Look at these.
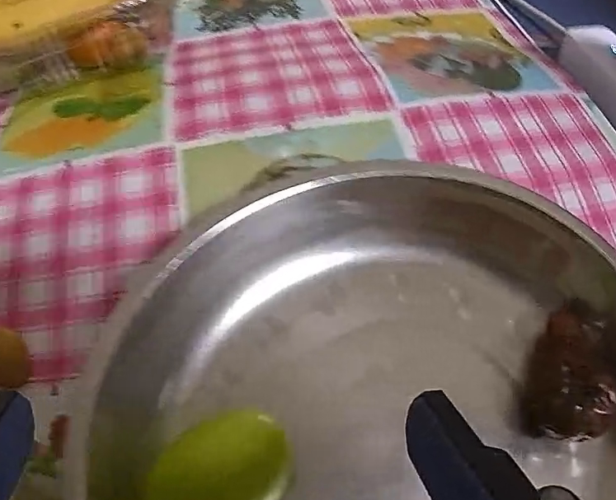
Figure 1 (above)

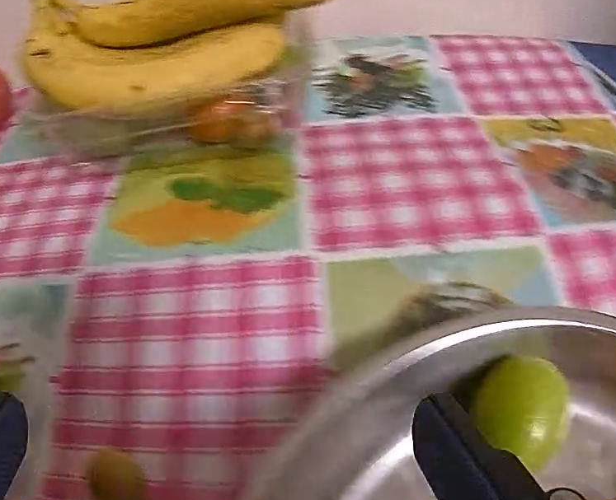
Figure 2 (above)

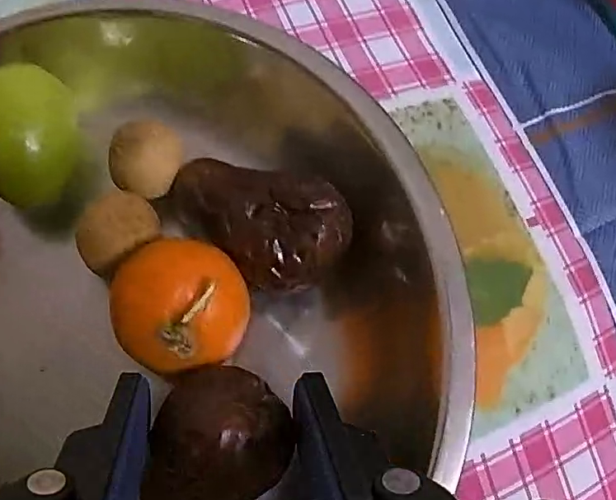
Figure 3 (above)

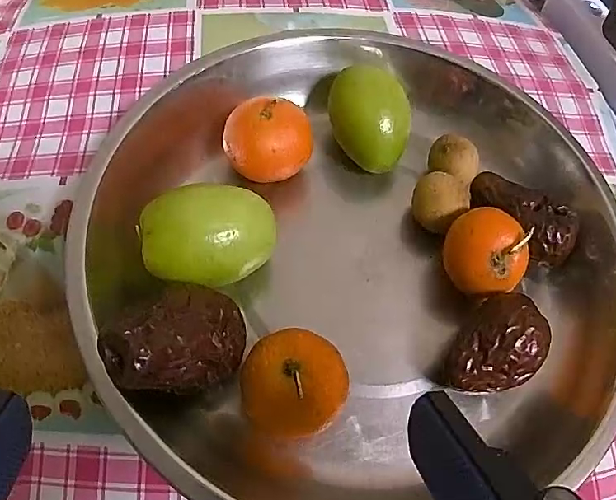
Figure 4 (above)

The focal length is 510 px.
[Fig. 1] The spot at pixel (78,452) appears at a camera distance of 14.5 centimeters.
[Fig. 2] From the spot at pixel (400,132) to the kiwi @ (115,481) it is 26.2 centimeters.
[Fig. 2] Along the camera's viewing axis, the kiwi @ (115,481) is 16.5 centimeters out.
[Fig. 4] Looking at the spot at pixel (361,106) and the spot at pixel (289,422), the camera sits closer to the spot at pixel (289,422).
